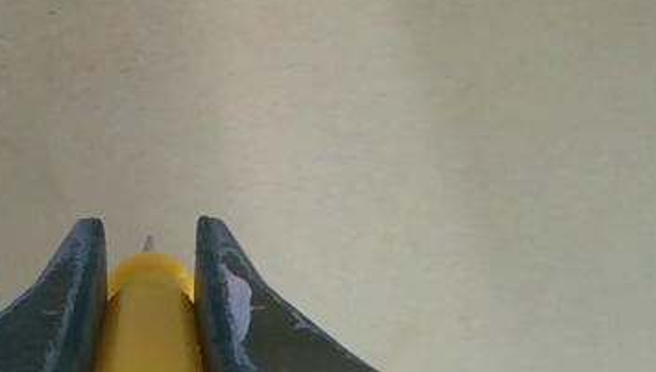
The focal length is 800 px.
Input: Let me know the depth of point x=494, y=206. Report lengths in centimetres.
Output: The camera is 32.2 centimetres from point x=494, y=206.
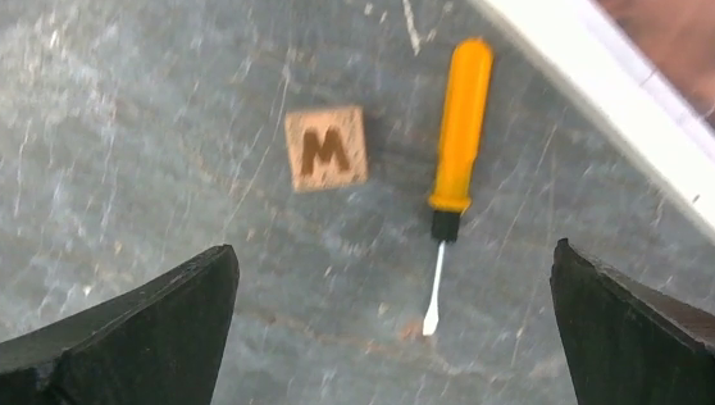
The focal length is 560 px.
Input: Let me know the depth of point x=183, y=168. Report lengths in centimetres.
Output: The camera is 24.6 centimetres from point x=183, y=168.
